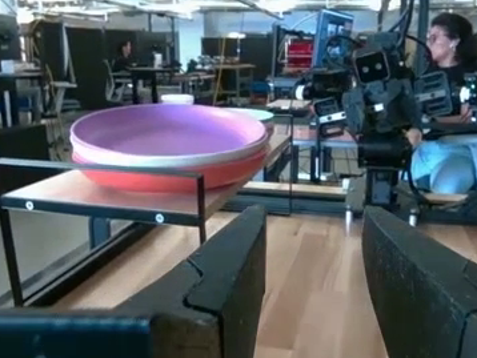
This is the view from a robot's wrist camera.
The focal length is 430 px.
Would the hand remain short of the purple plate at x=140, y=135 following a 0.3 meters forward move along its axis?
Yes.
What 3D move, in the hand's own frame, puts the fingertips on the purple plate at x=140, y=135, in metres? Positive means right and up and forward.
[-0.17, -0.09, 0.35]
